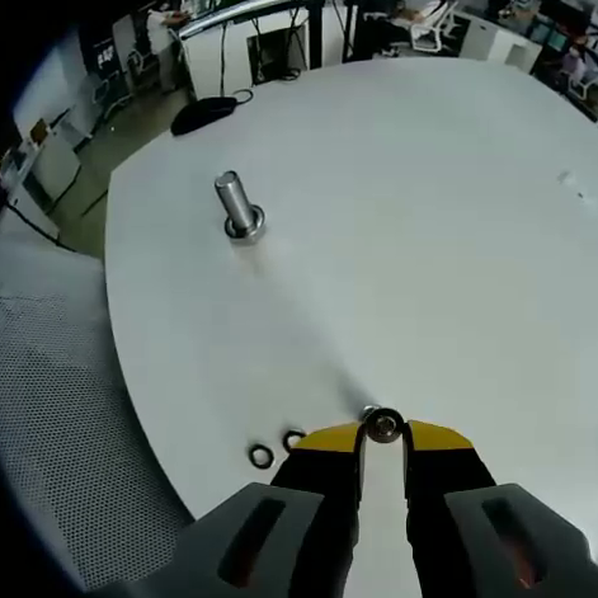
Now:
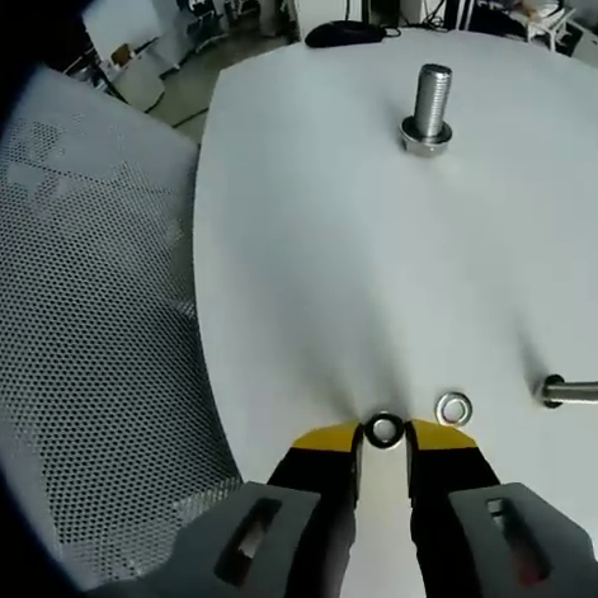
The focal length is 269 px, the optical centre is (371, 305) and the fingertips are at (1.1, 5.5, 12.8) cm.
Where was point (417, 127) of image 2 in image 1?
[235, 224]
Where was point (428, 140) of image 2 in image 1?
[246, 231]
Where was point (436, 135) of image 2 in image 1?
[251, 224]
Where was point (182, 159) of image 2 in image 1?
[93, 276]
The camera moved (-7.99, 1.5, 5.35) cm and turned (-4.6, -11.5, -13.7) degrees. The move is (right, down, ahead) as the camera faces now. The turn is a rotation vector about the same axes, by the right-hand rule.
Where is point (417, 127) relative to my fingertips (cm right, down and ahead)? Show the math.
Same point in image 1: (235, 224)
Lens distortion: too large to triangulate
Depth ≈ 14.7 cm
Right of the camera ≈ 3.0 cm
Down from the camera ≈ -11.7 cm
Offset = (right, down, depth) - fingertips = (3.0, -11.7, 14.7) - (1.1, 5.5, 12.8) = (1.9, -17.2, 1.9) cm
Would closing now pinch that exact spot? no
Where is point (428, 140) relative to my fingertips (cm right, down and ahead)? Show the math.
Same point in image 1: (246, 231)
Lens distortion: too large to triangulate
Depth ≈ 15.1 cm
Right of the camera ≈ 3.7 cm
Down from the camera ≈ -10.9 cm
Offset = (right, down, depth) - fingertips = (3.7, -10.9, 15.1) - (1.1, 5.5, 12.8) = (2.6, -16.4, 2.3) cm
Would closing now pinch that exact spot? no
